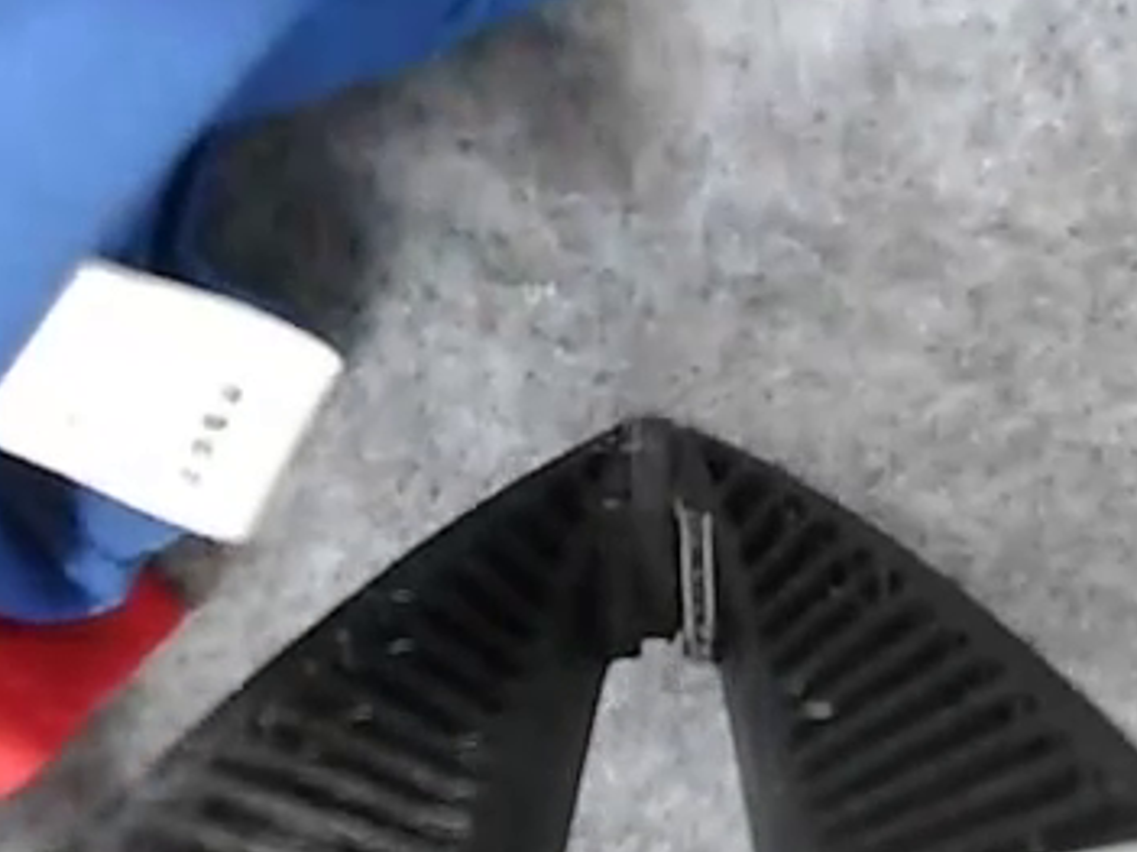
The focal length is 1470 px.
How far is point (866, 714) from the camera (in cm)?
9.2
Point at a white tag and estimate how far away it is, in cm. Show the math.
Location: (160, 393)
Endpoints: (34, 337), (292, 451)
Apparent span = sqrt((292 - 34)^2 + (451 - 337)^2) = 282 px
Actual span ≈ 1.5 cm
Distance = focal length * actual span / apparent span = 1470 * 1.5 / 282 = 7.8 cm
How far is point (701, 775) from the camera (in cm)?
12.5
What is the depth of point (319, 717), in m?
0.09
